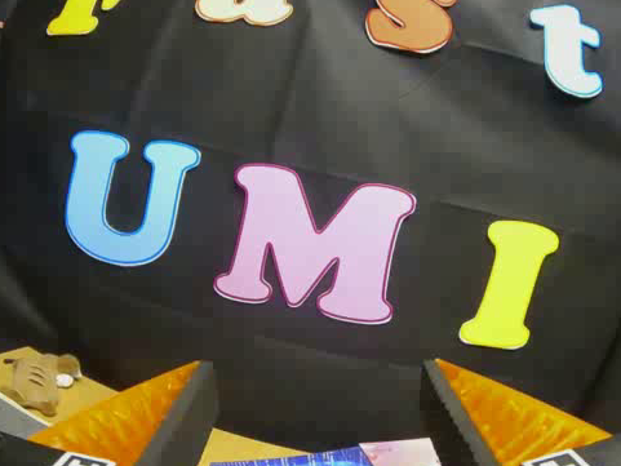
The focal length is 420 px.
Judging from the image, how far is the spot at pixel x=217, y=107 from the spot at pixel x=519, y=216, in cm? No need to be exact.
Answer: I get 70 cm.
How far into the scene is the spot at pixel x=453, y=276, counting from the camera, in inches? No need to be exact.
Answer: The depth is 32 in.
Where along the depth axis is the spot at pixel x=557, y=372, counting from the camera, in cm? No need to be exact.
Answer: That's 80 cm.
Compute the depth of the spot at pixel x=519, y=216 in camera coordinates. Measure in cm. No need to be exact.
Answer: It's roughly 80 cm from the lens.
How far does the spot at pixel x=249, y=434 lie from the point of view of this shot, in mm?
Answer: It's 869 mm away.
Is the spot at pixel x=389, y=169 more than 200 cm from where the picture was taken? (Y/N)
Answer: N
